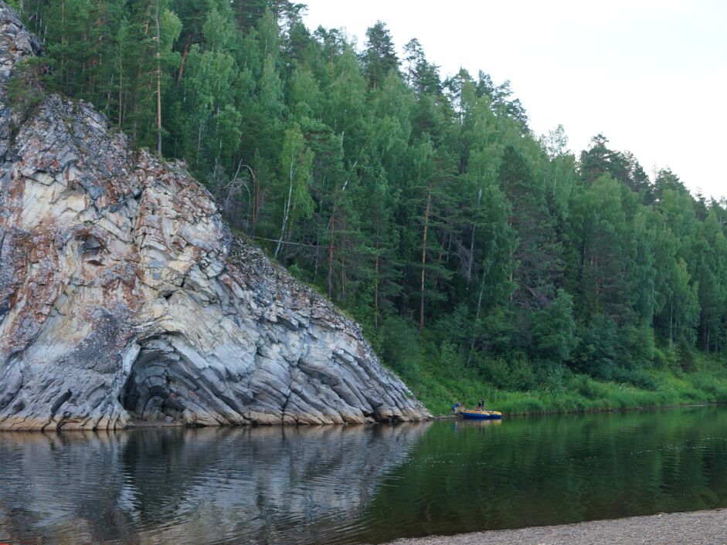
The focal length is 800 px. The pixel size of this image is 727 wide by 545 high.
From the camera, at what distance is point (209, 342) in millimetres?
51938

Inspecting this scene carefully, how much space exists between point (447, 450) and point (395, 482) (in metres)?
11.5

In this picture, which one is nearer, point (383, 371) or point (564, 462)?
point (564, 462)

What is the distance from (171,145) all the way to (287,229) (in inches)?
485

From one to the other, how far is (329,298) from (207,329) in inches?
534

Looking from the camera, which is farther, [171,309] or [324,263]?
[324,263]

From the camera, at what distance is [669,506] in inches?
1207

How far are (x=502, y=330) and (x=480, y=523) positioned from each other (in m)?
52.5

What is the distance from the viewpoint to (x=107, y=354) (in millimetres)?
48337

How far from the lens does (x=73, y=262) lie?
49.2 metres

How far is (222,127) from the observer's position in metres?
63.7

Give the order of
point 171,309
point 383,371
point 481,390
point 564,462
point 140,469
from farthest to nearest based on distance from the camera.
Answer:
point 481,390 → point 383,371 → point 171,309 → point 564,462 → point 140,469

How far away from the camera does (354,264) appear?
2618 inches

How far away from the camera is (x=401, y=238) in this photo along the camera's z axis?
7855cm

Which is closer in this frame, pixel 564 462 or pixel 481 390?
pixel 564 462

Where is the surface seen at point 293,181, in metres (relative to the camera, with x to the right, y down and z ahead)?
(-5.80, -7.50, 65.28)

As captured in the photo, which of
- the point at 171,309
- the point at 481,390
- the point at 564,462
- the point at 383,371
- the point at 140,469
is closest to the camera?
the point at 140,469

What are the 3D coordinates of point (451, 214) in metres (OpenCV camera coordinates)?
(8.53, -5.66, 79.18)

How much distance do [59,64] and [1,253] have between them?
1631 cm

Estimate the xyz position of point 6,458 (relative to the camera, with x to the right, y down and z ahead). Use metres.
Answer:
(-16.40, 8.58, 36.16)

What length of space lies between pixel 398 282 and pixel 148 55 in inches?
1306

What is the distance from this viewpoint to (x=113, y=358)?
159 feet

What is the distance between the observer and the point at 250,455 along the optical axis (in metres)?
41.3
